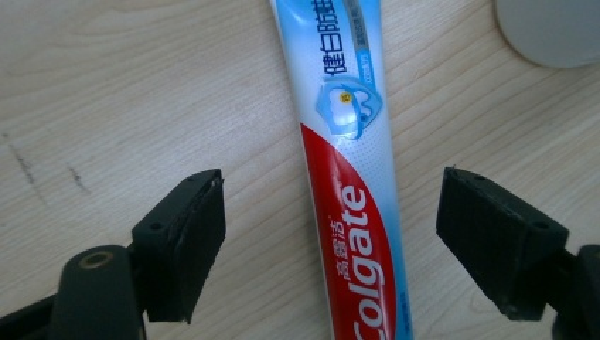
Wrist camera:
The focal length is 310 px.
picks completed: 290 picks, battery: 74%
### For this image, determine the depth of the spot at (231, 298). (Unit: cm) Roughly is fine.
About 16 centimeters.

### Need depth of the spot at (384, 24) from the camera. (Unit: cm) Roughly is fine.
Estimated at 16 centimeters.

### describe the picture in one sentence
A Colgate toothpaste tube lies on a light wood-grain surface between two black gripper fingers, with part of a pale rounded object at the top right.

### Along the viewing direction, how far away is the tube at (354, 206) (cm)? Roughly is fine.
I'd say 13 centimeters.

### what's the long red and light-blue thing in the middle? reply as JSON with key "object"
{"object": "toothpaste tube"}

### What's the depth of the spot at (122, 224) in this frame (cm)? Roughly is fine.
16 centimeters, roughly.

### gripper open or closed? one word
Open

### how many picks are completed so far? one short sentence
290 picks are completed so far.

